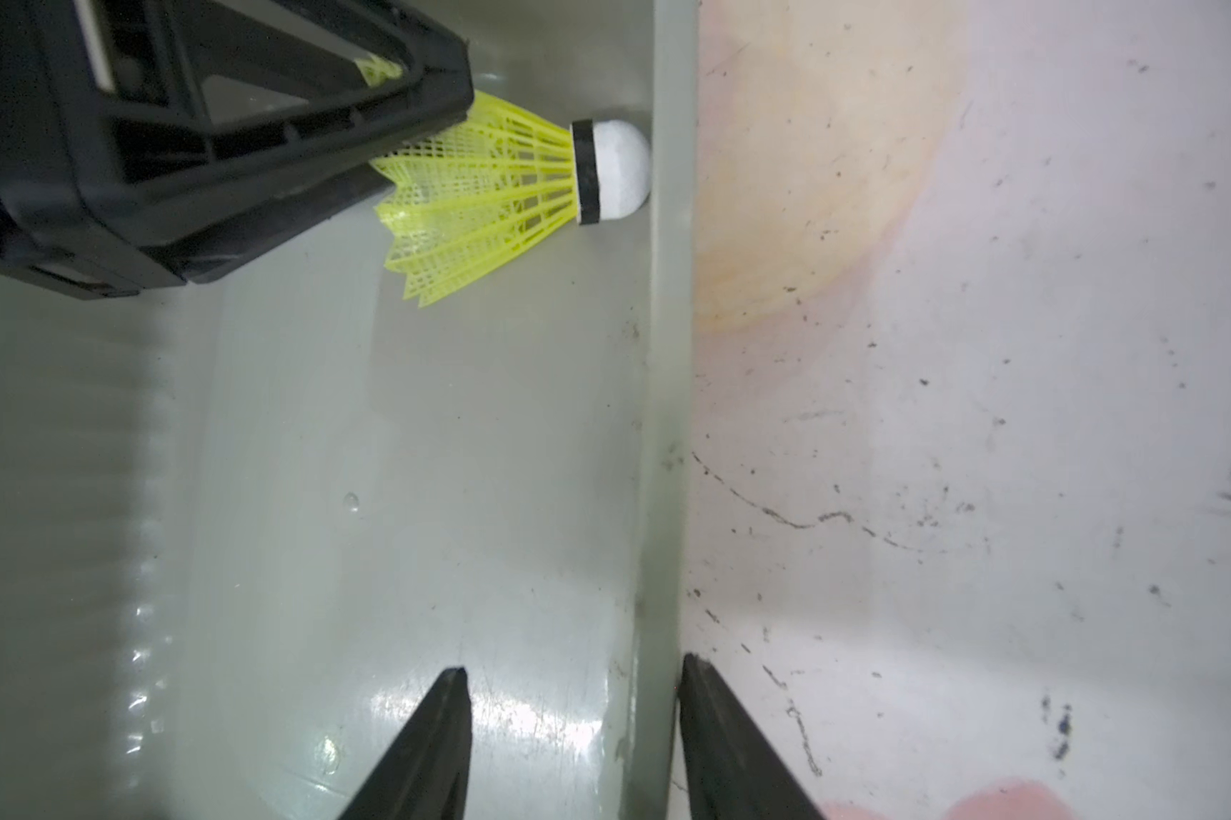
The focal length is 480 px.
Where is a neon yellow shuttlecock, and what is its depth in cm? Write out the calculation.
Pixel: (503, 176)
Opposite edges: (388, 228), (622, 122)
Apparent size = sqrt((622 - 388)**2 + (228 - 122)**2) = 257 px
True size ~ 7.3 cm
Depth = focal length * true size / apparent size = 480 * 7.3 / 257 = 13.6 cm
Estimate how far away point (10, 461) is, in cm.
18.1
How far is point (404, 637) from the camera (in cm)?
17.5
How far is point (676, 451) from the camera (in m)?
0.089
